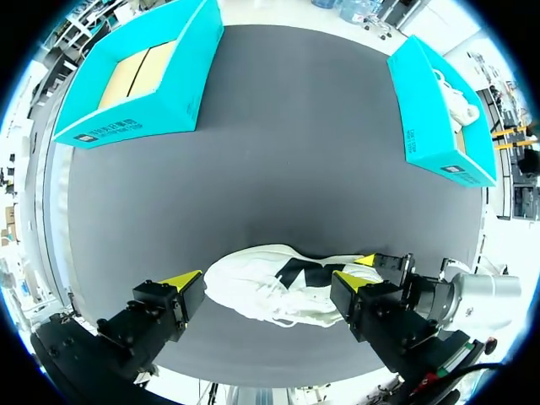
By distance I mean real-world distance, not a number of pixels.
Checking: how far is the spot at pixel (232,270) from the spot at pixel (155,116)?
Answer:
approximately 0.256 m
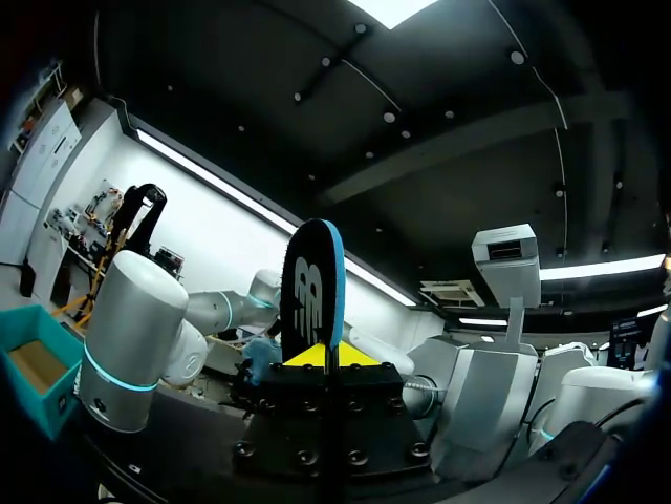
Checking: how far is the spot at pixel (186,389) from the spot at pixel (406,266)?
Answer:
approximately 4.266 m
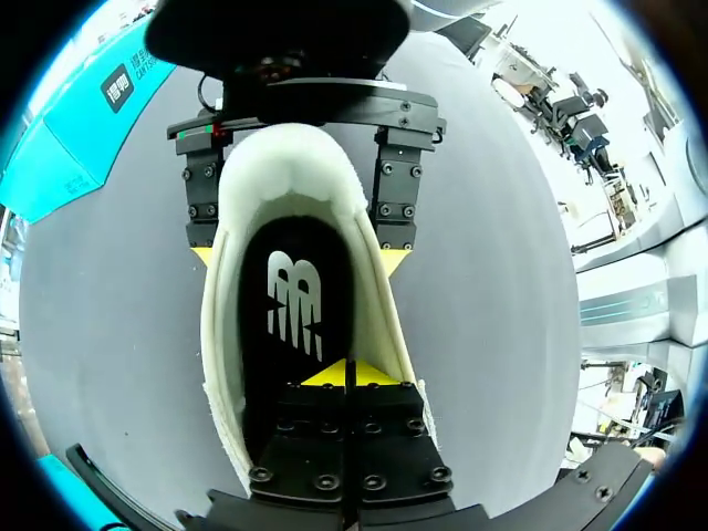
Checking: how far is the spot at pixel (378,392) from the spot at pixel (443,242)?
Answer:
approximately 0.157 m
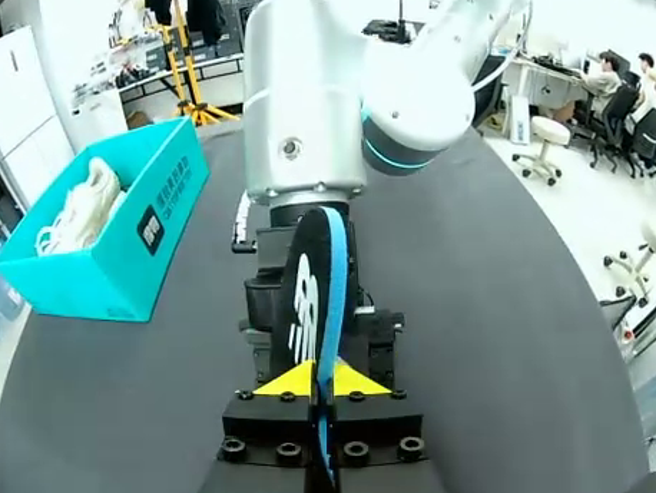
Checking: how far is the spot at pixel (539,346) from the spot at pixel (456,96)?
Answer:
approximately 0.302 m
